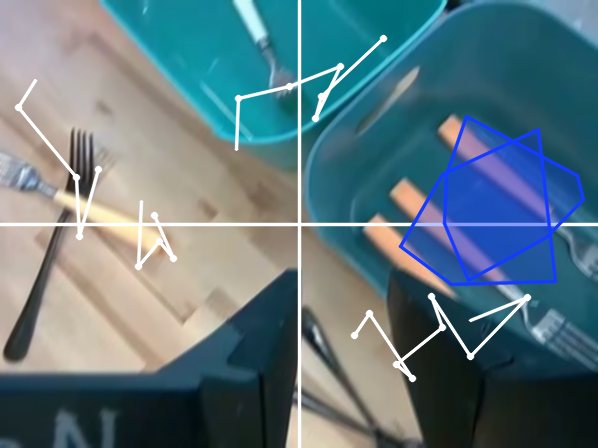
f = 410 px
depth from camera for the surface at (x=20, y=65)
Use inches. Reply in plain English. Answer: The camera is 15.9 inches from the surface at (x=20, y=65).
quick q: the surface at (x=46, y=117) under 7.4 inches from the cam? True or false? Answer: false
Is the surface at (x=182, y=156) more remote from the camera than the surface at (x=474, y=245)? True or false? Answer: true
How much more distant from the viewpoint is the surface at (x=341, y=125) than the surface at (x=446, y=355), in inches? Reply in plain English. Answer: Estimated 6.4 inches.
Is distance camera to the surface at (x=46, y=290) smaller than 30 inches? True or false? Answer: true
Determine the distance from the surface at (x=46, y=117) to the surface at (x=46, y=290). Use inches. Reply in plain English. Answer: approx 6.4 inches
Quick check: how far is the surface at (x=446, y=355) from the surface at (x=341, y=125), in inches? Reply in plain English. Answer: Best guess: 7.1 inches.
